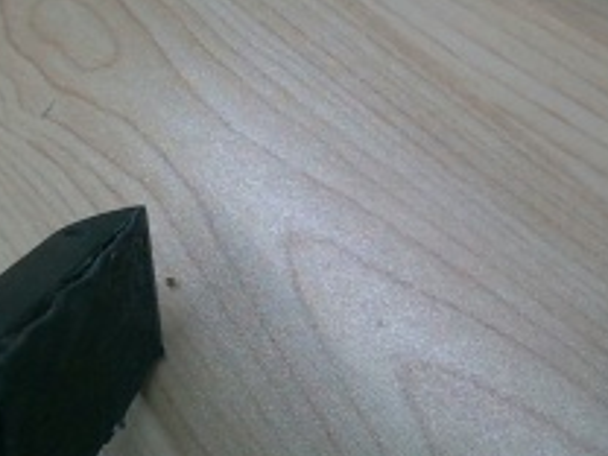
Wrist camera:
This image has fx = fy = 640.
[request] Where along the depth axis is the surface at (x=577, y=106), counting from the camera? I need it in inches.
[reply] 4.4
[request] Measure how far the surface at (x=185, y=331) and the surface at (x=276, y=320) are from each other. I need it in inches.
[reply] 0.6
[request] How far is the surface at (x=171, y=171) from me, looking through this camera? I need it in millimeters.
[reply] 115
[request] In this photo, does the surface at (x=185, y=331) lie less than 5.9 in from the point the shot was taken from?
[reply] Yes.
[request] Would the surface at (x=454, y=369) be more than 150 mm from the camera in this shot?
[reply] No.
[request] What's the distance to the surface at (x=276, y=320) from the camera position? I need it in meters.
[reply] 0.101
